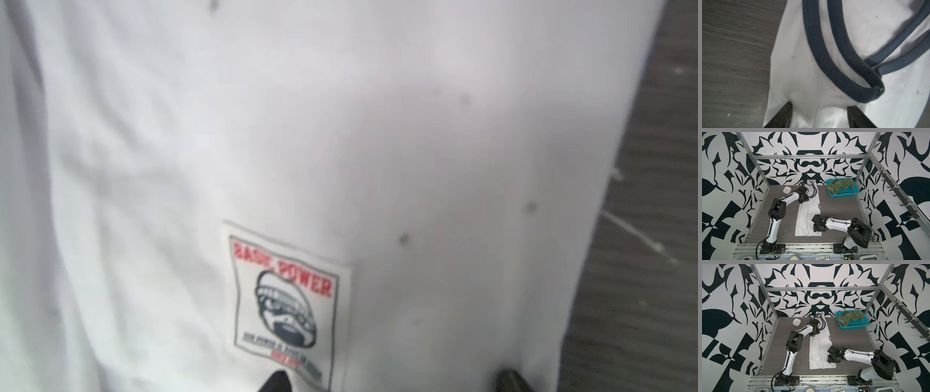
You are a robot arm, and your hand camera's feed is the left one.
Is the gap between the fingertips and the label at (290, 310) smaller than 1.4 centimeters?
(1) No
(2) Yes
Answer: (1) No
